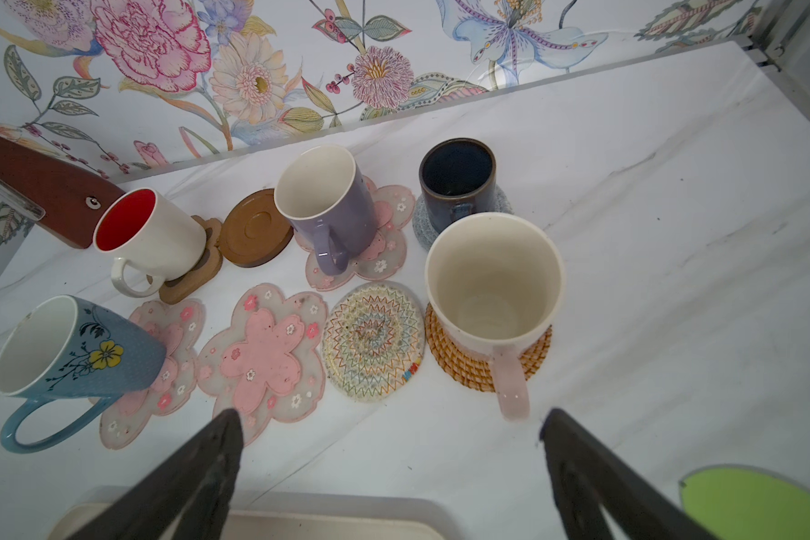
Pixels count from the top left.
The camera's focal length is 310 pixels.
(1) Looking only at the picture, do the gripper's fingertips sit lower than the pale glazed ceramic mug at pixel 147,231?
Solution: yes
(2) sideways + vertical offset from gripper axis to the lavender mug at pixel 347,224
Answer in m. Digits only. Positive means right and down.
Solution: (-0.037, 0.022)
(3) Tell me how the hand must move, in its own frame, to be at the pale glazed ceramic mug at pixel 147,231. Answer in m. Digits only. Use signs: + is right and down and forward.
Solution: (-0.263, 0.046, 0.251)
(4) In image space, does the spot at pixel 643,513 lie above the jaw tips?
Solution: no
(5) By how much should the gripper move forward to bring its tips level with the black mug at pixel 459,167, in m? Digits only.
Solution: 0.228
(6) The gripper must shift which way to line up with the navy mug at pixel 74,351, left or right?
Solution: left
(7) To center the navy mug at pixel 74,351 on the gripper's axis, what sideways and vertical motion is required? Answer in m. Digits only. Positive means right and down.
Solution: (-0.266, 0.101)
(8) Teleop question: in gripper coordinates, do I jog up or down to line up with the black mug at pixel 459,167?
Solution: up
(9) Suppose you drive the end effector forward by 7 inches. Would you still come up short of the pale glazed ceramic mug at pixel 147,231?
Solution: yes
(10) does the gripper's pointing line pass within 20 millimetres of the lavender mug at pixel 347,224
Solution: no
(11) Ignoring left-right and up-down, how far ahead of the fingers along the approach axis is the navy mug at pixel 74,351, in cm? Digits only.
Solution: 13.8
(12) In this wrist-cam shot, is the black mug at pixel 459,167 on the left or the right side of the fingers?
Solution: right
